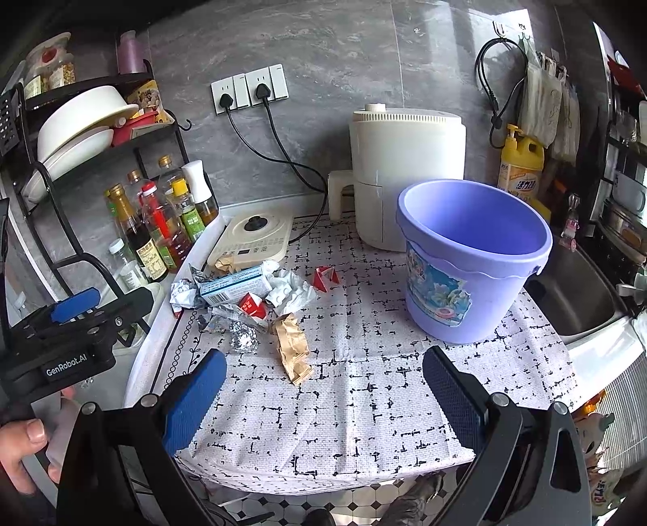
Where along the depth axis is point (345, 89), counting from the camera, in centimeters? Its depth is about 43.6 cm.
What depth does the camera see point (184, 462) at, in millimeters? Somewhere near 211 mm.
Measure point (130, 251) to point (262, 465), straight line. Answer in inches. That's roughly 20.4 in.
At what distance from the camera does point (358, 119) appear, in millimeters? Looks like 332 mm.
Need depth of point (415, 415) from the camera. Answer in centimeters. It's 23.7 cm away.
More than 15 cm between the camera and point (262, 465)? Yes
